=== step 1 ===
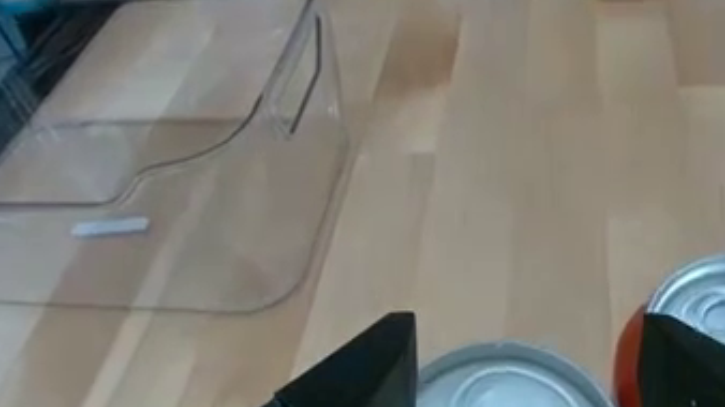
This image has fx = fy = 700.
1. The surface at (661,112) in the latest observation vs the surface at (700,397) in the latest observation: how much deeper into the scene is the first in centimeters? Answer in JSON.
{"answer_cm": 31.6}
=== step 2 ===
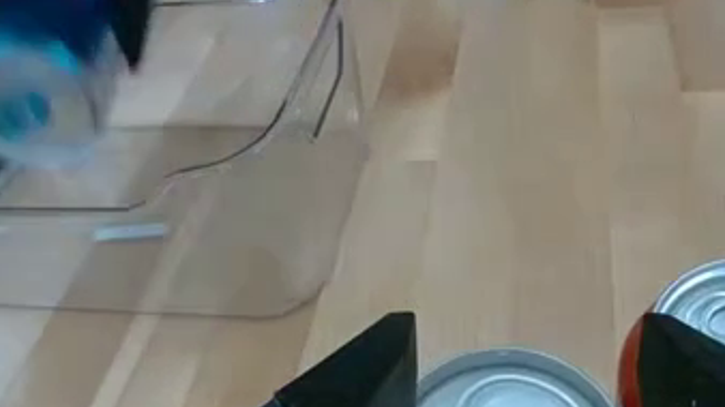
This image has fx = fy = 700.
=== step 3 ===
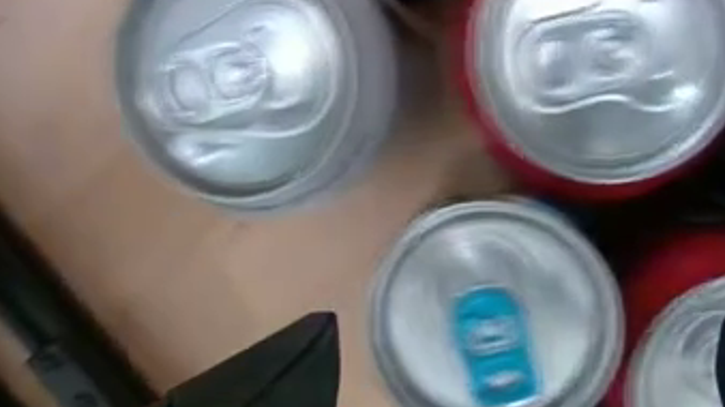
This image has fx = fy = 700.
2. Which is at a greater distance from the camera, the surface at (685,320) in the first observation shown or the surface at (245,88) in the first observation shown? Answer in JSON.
{"answer": "surface at (245,88) in the first observation shown"}
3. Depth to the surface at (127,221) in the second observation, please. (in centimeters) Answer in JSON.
{"answer_cm": 41.8}
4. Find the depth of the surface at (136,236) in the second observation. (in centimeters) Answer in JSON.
{"answer_cm": 40.7}
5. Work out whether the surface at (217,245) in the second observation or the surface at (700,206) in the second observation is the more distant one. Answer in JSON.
{"answer": "surface at (217,245) in the second observation"}
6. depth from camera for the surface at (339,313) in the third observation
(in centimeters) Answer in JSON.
{"answer_cm": 28.8}
